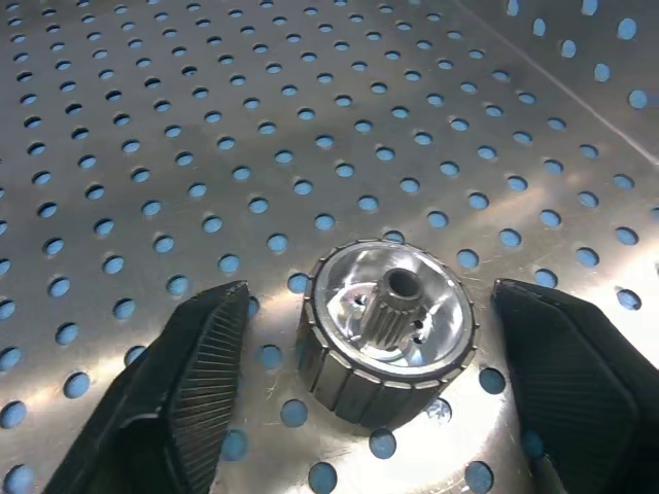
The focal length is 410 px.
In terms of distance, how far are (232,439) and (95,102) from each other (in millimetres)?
140

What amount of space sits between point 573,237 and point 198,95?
142 mm

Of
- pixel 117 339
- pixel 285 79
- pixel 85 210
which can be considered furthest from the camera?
pixel 285 79

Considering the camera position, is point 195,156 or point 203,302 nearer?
point 203,302

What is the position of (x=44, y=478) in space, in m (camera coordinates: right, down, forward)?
(-0.061, 0.050, 0.087)

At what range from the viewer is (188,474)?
0.214ft

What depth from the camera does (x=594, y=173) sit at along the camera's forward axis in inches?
5.34

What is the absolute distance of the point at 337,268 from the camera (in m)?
0.087

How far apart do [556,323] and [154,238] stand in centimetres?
10.7

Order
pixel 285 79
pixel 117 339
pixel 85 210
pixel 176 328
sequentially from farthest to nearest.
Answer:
pixel 285 79, pixel 85 210, pixel 117 339, pixel 176 328

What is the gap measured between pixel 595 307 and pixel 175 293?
9.9 centimetres

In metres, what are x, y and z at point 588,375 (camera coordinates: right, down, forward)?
(0.044, 0.021, 0.068)

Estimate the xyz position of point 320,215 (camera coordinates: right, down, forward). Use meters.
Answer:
(-0.002, -0.010, 0.126)

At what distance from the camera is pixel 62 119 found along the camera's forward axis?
0.153 meters

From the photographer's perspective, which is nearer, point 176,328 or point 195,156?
point 176,328

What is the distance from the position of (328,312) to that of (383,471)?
40 millimetres

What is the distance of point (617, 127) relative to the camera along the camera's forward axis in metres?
0.145

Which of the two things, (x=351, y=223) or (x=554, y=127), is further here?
(x=554, y=127)

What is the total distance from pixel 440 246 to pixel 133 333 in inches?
3.48

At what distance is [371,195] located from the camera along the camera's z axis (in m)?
0.131

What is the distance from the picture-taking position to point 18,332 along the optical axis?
4.18 inches

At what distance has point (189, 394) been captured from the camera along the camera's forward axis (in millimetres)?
65

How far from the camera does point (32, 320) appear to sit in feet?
0.354
